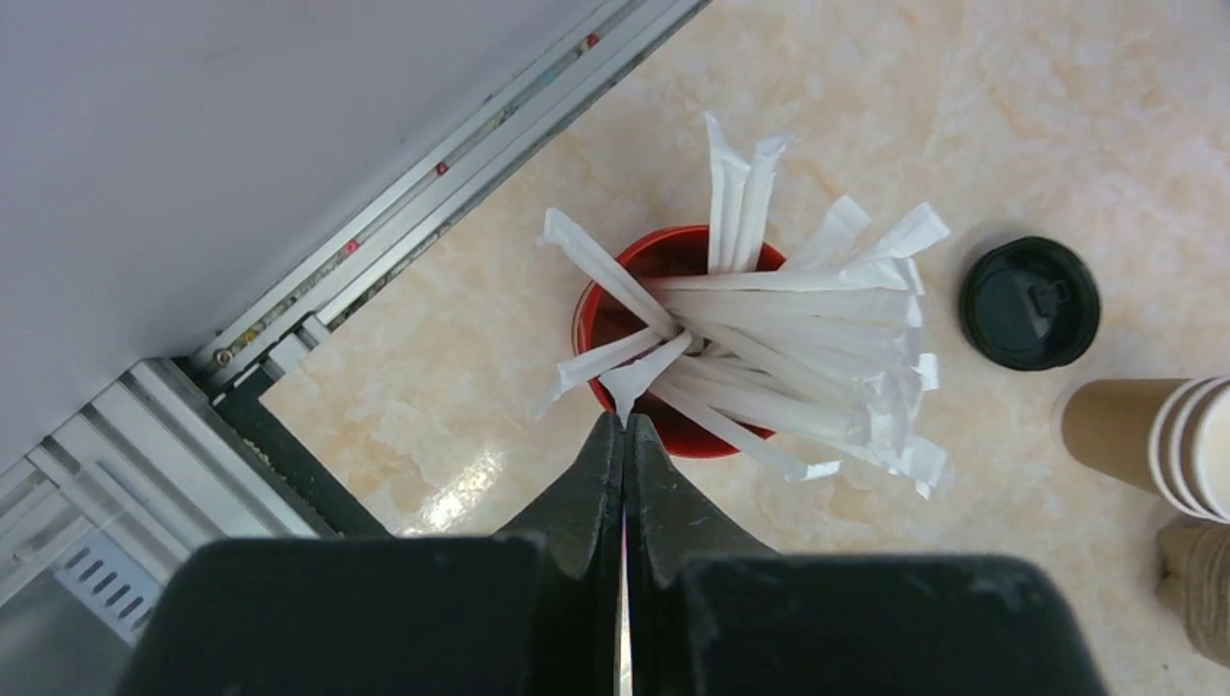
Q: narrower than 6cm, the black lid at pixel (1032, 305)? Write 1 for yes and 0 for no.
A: 0
